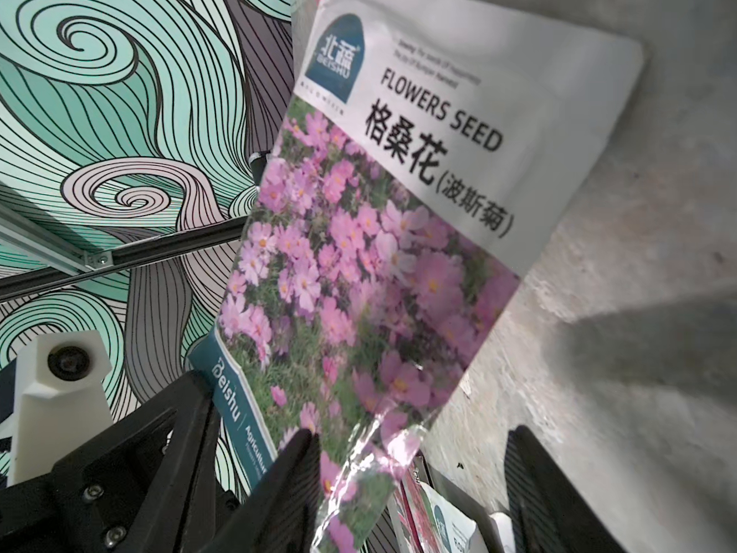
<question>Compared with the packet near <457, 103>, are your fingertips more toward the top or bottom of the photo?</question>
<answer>bottom</answer>
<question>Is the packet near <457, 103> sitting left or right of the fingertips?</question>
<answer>right</answer>
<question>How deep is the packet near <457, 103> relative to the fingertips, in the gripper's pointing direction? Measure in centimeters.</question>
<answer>approx. 3.1 cm</answer>
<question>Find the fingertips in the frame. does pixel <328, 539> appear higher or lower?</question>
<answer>lower</answer>
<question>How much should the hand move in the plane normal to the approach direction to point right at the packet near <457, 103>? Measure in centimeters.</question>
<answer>1.2 cm right and 7.4 cm up</answer>
